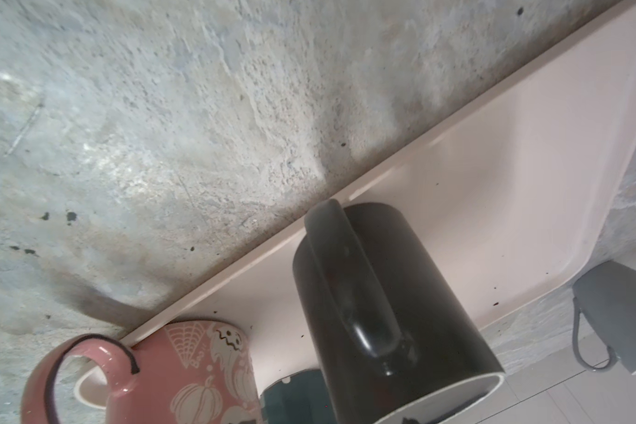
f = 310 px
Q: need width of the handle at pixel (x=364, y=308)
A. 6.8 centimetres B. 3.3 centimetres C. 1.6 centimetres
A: C
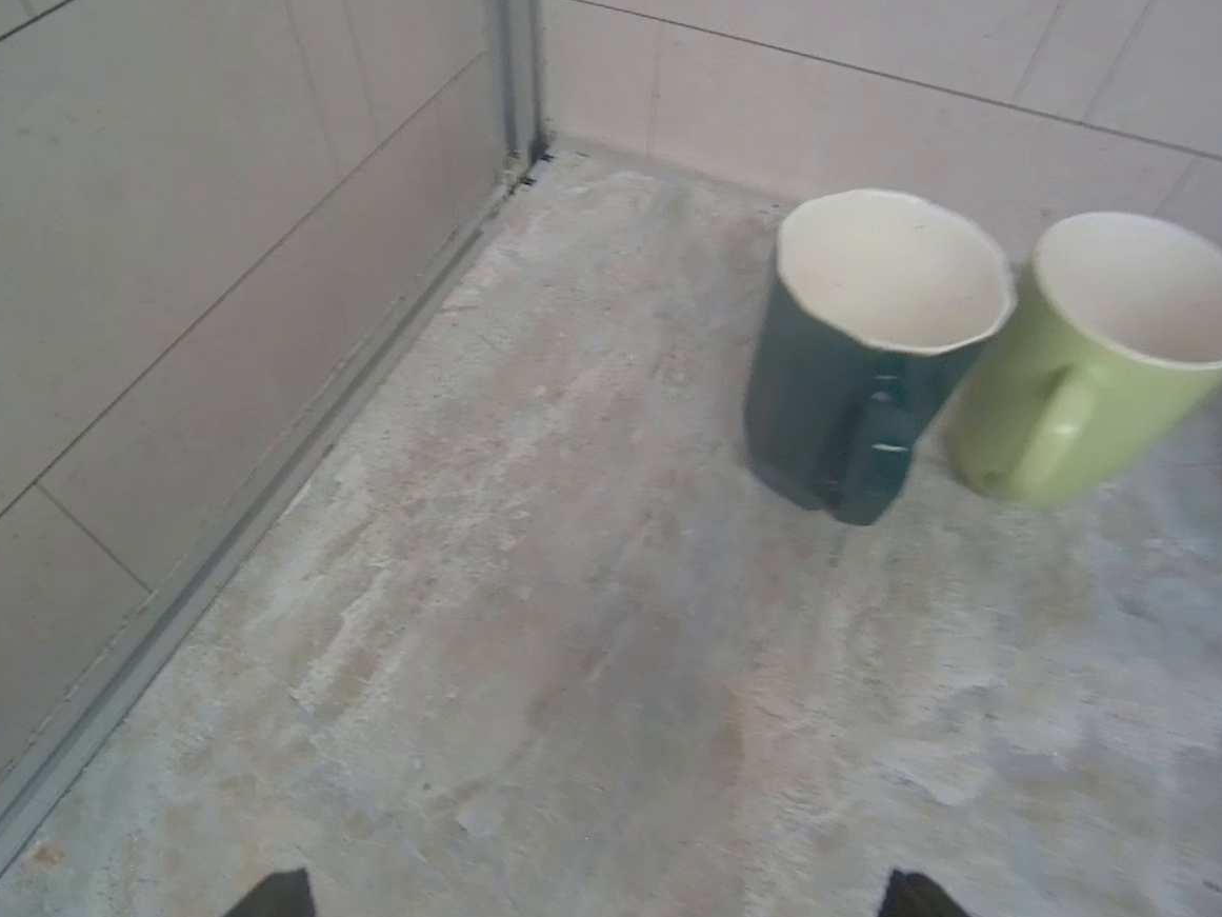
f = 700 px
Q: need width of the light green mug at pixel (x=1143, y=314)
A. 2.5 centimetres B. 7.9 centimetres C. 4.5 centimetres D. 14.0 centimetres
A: B
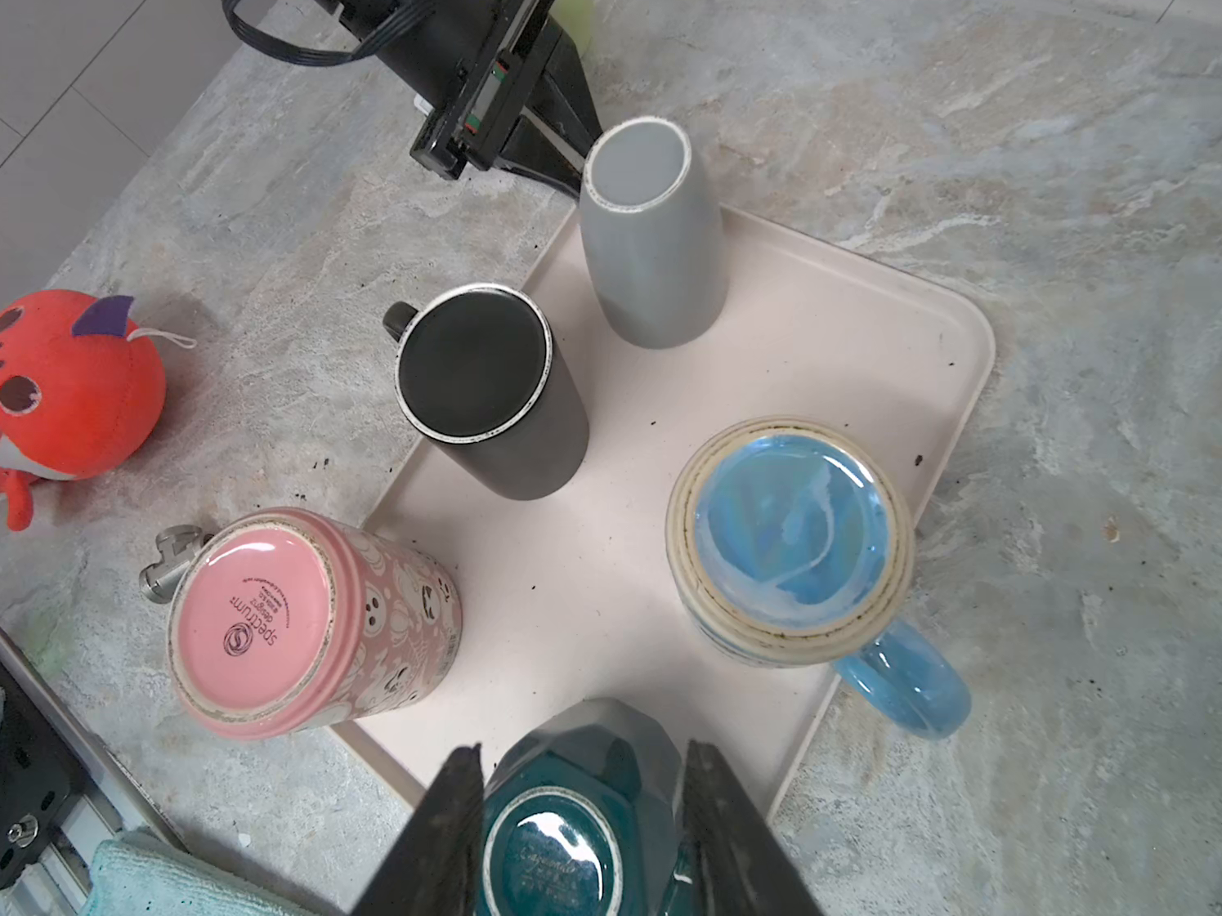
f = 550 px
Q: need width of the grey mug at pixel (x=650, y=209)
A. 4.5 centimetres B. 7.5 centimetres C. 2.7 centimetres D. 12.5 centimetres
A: B
